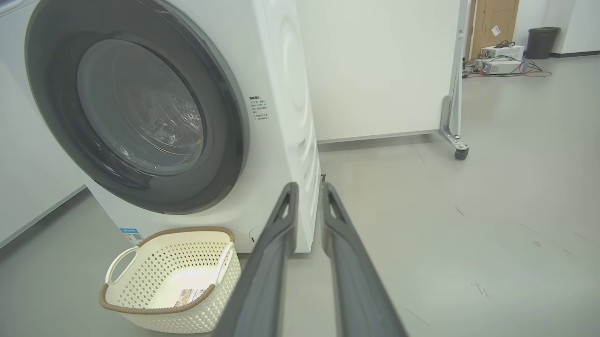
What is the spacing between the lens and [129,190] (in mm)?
551

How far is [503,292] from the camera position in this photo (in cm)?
49.9

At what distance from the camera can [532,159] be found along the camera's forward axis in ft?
2.90

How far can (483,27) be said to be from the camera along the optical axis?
217.1cm

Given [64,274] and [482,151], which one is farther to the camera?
[482,151]

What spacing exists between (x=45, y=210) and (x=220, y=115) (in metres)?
1.12

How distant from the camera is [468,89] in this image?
69.89 inches

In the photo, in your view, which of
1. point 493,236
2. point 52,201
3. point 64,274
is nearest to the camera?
point 493,236

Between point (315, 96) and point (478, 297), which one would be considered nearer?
point (478, 297)

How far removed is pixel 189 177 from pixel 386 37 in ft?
2.85

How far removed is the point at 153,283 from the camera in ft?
2.08

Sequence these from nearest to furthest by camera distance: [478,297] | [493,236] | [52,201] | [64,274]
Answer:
[478,297] → [493,236] → [64,274] → [52,201]

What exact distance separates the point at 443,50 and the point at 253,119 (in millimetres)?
856

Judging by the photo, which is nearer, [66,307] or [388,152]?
[66,307]

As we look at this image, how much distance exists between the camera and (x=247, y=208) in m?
0.58

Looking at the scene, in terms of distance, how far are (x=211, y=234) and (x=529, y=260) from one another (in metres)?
0.83

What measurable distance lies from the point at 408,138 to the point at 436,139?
132 mm

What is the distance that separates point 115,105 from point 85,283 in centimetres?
60.0

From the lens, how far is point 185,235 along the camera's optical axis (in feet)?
2.12

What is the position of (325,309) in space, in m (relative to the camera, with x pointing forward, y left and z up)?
(0.540, -0.060, -0.295)

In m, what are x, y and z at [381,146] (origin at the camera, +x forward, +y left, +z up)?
(1.198, -0.422, 0.204)

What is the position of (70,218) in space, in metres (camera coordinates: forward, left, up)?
(1.052, 1.093, -0.159)

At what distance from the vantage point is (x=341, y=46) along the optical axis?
0.90 meters
